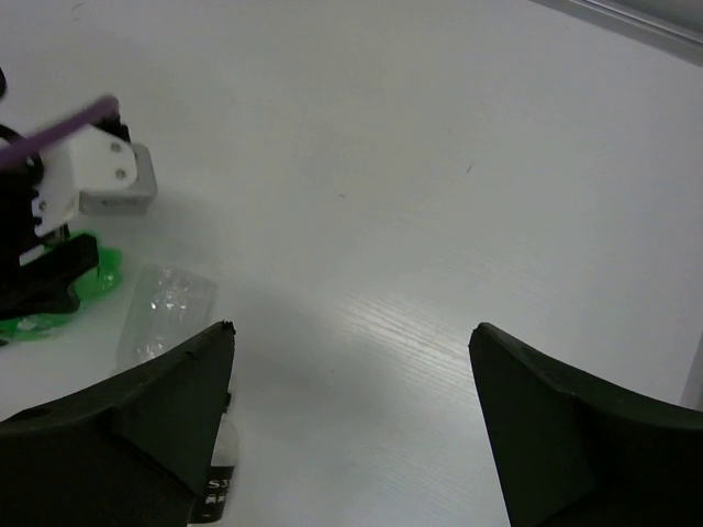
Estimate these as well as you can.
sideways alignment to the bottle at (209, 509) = Left 118 mm.
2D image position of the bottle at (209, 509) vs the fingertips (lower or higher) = Lower.
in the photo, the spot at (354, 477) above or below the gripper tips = Below.
